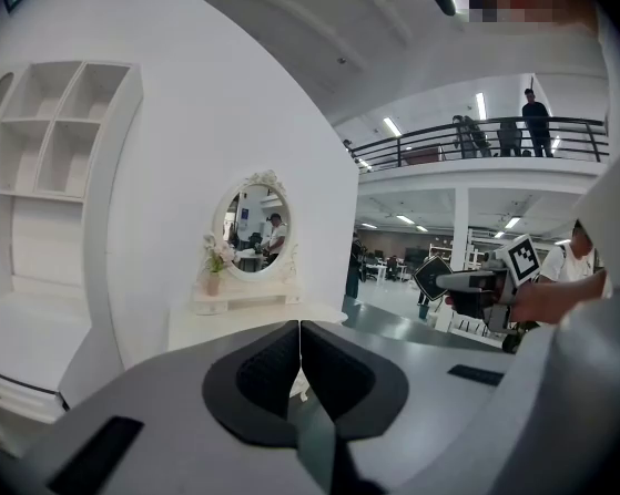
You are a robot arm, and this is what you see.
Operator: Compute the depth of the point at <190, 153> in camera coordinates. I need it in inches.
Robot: 27.0 inches
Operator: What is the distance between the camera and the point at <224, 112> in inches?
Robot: 29.3 inches
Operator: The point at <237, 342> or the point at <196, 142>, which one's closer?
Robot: the point at <237, 342>
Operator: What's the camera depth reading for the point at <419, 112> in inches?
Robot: 126.4 inches
